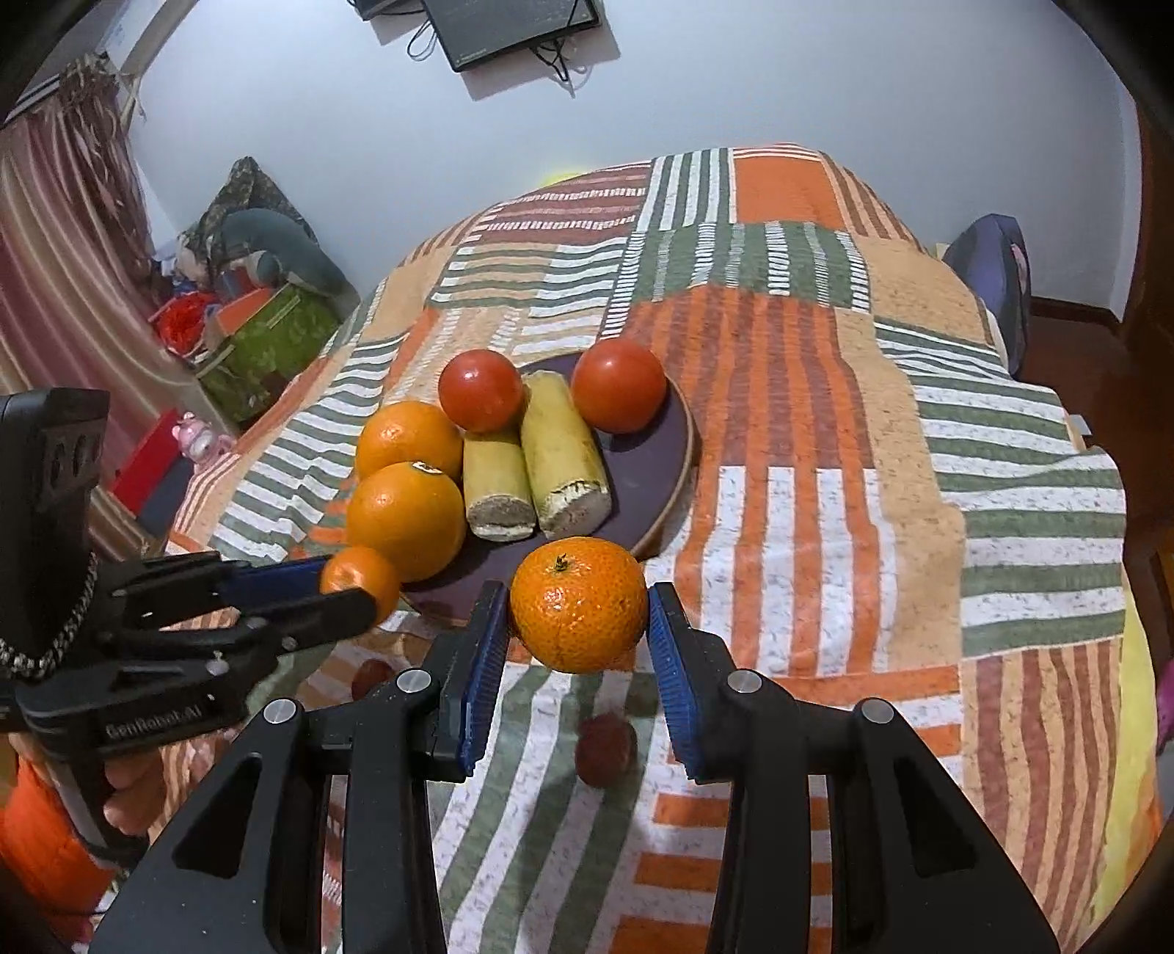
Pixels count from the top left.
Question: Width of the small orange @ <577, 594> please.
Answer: 3.4 cm

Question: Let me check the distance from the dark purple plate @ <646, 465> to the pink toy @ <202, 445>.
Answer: 100.2 cm

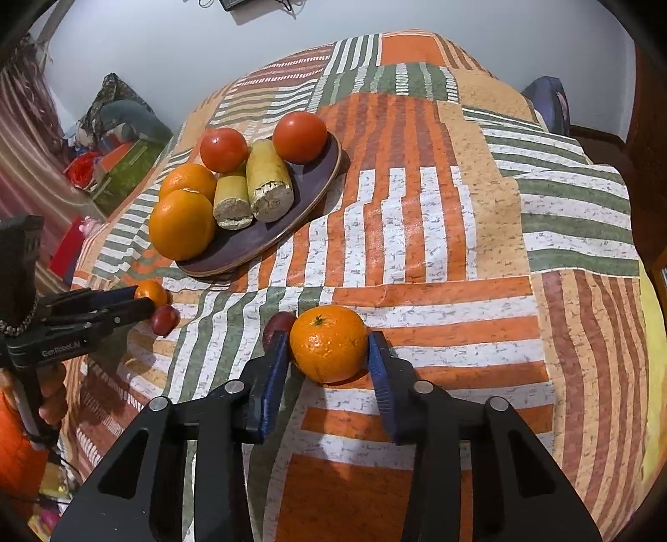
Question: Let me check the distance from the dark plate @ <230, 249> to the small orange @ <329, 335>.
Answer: 13.9 cm

